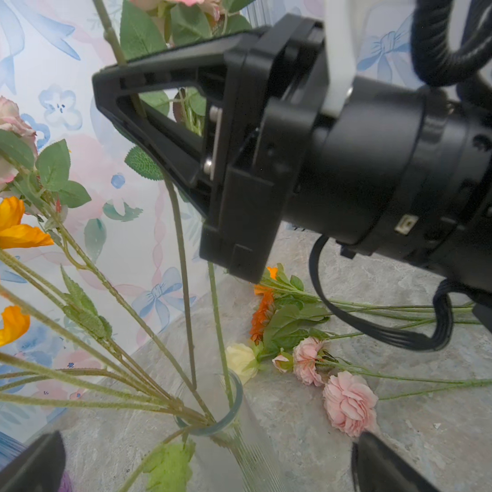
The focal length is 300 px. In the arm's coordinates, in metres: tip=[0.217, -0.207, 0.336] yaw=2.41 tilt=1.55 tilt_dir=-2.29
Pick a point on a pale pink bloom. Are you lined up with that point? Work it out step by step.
Pale pink bloom: pixel (305, 354)
Where the gripper would land if it went straight down: below the picture
Error right in the picture ~ 0.073 m
Error up in the picture ~ 0.294 m
Picture right, in the arm's axes = (cos(yaw), sin(yaw)) = (cos(2.41), sin(2.41)) = (-0.744, 0.668)
Picture up, in the arm's axes = (-sin(yaw), cos(yaw)) = (-0.668, -0.744)
Move = error right * picture right + error up * picture up = 0.073 * (-0.744, 0.668) + 0.294 * (-0.668, -0.744) = (-0.251, -0.170) m
Target = tip + move = (0.217, -0.207) + (-0.251, -0.170) = (-0.034, -0.377) m
Length of the move = sqrt((-0.251)**2 + (-0.170)**2) = 0.303 m
Lined up (within 0.02 m)? 0.303 >= 0.02, so no
